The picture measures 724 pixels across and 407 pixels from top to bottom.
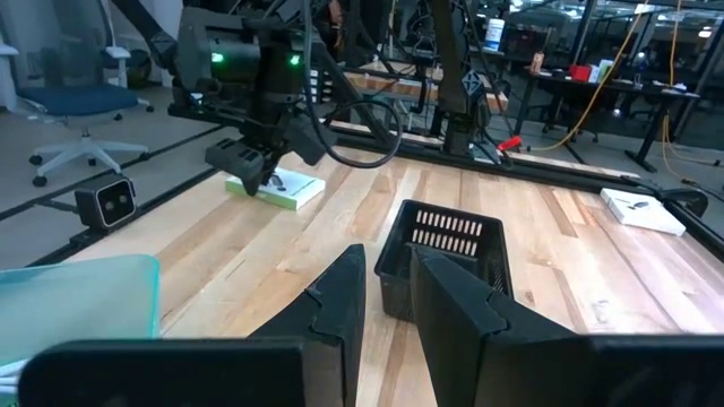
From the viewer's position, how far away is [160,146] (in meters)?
2.89

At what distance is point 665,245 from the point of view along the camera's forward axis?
51.4 cm

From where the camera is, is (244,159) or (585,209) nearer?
(244,159)

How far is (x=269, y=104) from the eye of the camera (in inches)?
15.83

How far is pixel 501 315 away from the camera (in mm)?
65

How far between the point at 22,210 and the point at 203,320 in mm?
2292

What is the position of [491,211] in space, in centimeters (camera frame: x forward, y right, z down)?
(55.3, 19.7, 1.8)

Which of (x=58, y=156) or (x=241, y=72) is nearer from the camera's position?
(x=241, y=72)

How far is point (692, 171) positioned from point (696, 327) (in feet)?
14.23

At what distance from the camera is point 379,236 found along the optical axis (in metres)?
0.45

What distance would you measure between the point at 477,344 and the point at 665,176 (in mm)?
4270

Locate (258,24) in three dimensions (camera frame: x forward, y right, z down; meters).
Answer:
(0.352, -0.098, -0.169)

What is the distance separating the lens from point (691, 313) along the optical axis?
1.256ft

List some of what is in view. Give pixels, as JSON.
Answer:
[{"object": "black bin", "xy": [449, 251]}]

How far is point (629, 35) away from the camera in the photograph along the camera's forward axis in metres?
3.40

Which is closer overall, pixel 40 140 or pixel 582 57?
pixel 40 140

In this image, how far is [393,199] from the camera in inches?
21.93

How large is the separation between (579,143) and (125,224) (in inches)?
178.60
